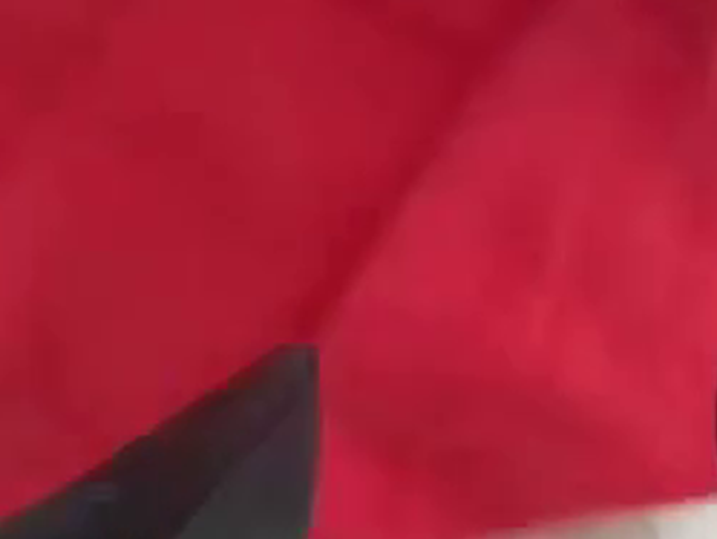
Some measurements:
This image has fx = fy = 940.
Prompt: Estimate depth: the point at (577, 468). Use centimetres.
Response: 15.1 centimetres

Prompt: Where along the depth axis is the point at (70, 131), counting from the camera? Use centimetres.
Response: 16.9 centimetres

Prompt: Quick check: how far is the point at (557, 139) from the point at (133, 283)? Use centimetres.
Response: 7.6 centimetres

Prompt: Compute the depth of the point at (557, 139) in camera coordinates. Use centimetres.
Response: 15.2 centimetres

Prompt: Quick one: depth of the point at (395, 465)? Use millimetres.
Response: 158 millimetres

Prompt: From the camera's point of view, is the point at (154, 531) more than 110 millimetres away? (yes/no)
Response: no

